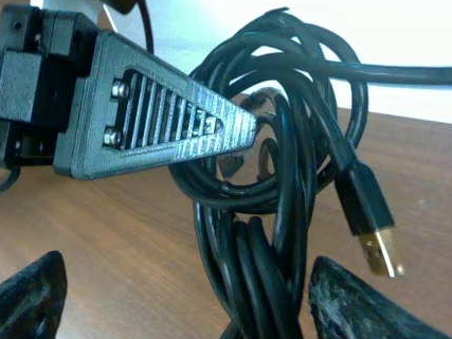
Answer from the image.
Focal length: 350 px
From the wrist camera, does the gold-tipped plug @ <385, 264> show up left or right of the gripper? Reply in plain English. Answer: The gold-tipped plug @ <385, 264> lies to the gripper's right.
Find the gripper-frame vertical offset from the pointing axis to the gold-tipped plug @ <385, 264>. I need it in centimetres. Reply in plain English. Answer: In the gripper frame, the vertical correction needed to align with the gold-tipped plug @ <385, 264> is 0.5 cm up.
